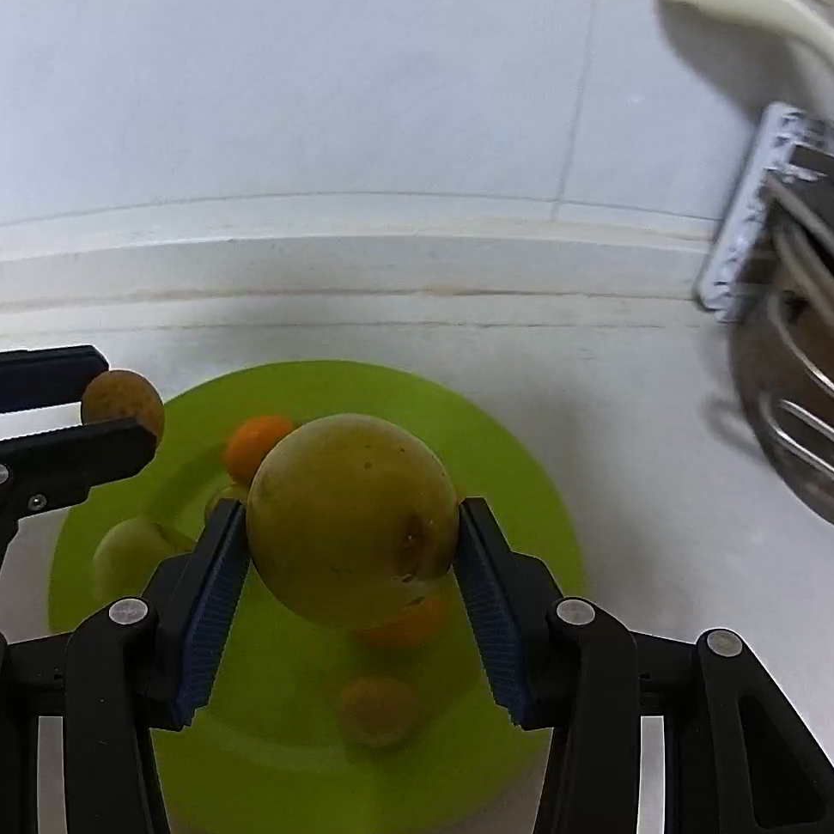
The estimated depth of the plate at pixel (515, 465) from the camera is 22.5 centimetres.
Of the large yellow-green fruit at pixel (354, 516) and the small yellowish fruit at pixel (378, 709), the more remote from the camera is the small yellowish fruit.
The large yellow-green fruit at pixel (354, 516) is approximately 4.4 centimetres in width.
